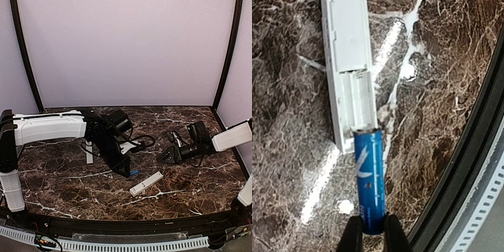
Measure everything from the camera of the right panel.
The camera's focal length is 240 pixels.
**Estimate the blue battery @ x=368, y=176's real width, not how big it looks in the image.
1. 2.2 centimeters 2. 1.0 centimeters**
2

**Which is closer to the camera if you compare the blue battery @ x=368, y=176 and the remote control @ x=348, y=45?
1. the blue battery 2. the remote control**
1

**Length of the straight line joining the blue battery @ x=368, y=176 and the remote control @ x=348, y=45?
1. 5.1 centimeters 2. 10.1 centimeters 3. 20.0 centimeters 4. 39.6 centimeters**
2

